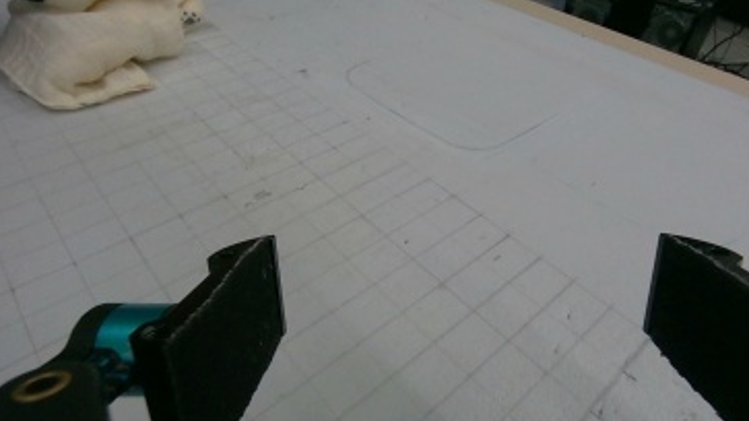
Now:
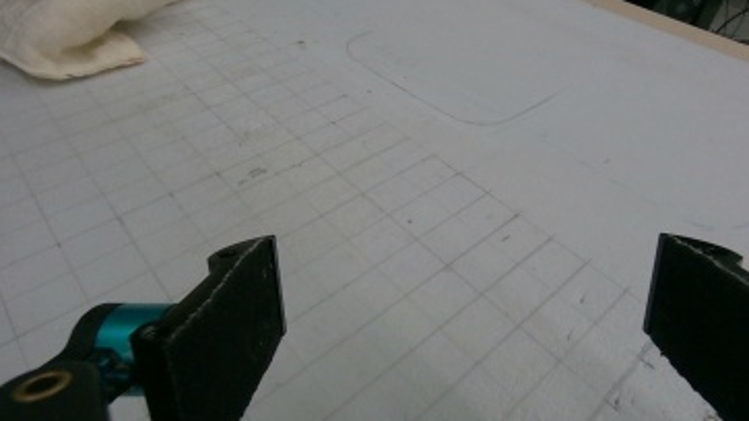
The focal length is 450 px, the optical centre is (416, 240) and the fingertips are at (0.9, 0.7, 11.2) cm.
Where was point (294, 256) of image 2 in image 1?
[297, 275]
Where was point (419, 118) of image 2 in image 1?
[416, 144]
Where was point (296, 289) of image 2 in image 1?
[298, 306]
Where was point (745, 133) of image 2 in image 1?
[726, 157]
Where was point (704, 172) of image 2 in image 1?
[686, 194]
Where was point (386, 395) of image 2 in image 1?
[384, 405]
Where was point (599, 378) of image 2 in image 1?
[584, 390]
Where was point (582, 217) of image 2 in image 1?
[570, 237]
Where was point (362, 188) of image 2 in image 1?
[361, 210]
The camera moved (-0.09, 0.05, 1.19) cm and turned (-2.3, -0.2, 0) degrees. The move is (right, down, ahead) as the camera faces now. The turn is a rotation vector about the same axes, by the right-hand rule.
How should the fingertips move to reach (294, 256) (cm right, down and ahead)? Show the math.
Same point in image 1: (297, 275)
Lens distortion: small
Without the rotation = (297, 275) rotated by (2.3, 0.2, 0) degrees = (299, 257)
Disparity in x = 299 − 294 = 5 px, too small to triangulate
Depth by eye ≈ 19.0 cm
Right of the camera = (x − centre x) × depth / focal length = (294 − 416) × 19.0 / 450 = -5.2 cm
Down from the camera = (y − centre y) × depth / focal length = (256 − 240) × 19.0 / 450 = 0.7 cm
From the fingertips = (right, down, depth) − fingertips = (-5.2, 0.7, 19.0) − (0.9, 0.7, 11.2) = (-6.1, 0.0, 7.8) cm
Between the fingers? no
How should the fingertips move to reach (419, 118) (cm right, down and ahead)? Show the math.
Same point in image 1: (416, 144)
Lens distortion: small
Without the rotation = (416, 144) rotated by (2.3, 0.2, 0) degrees = (418, 125)
Disparity in y = 125 − 118 = 7 px, too small to triangulate
Depth by eye ≈ 26.3 cm
Right of the camera = (x − centre x) × depth / focal length = (419 − 416) × 26.3 / 450 = 0.2 cm
Down from the camera = (y − centre y) × depth / focal length = (118 − 240) × 26.3 / 450 = -7.1 cm
From the fingertips = (right, down, depth) − fingertips = (0.2, -7.1, 26.3) − (0.9, 0.7, 11.2) = (-0.7, -7.8, 15.1) cm
Between the fingers? no
